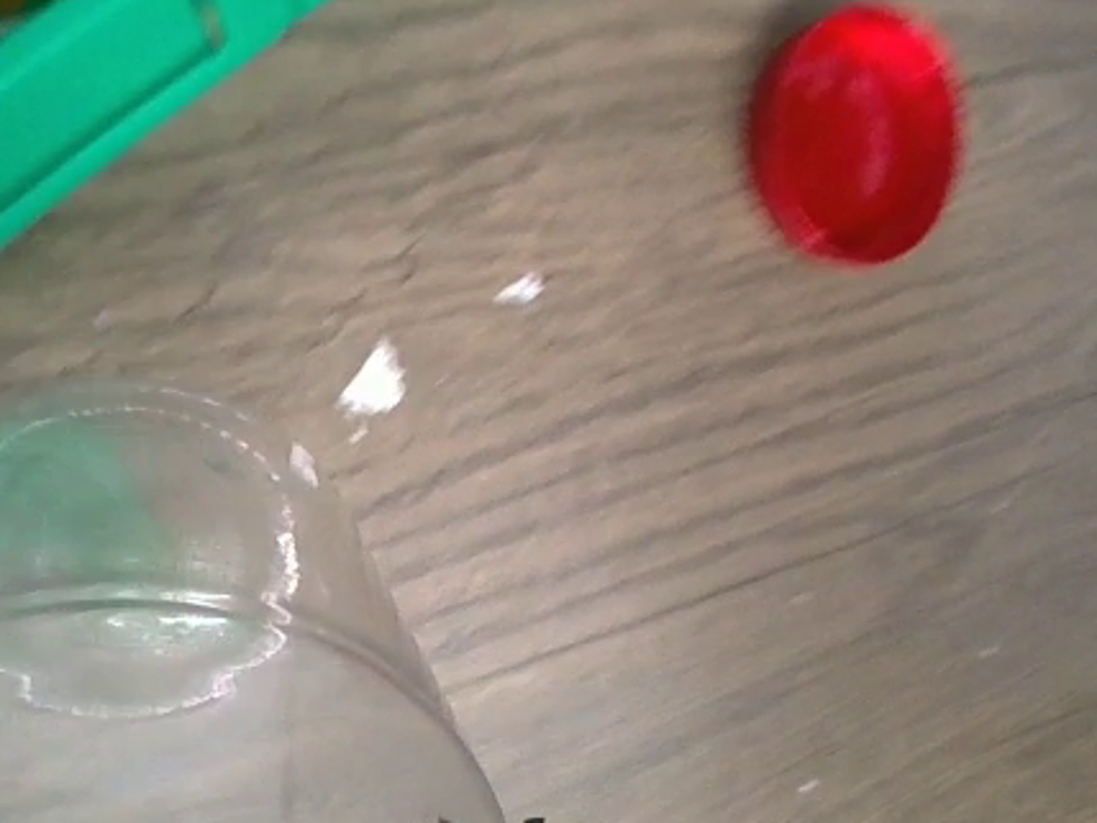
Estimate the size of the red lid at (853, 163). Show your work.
True span ≈ 6.3 cm
Endpoints: (853, 6), (853, 260)
Span in pixels = 260 − 6 = 254 px
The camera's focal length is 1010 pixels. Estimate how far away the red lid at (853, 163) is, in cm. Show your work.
Depth = focal length × true span ÷ span in pixels = 1010 × 6.3 ÷ 254 = 25.1 cm
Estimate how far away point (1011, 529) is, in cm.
32.5
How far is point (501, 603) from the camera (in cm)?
25.4
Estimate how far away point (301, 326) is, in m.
0.221
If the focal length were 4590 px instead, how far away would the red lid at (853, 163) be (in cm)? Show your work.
Depth = focal length × true span ÷ span in pixels = 4590 × 6.3 ÷ 254 = 113.8 cm
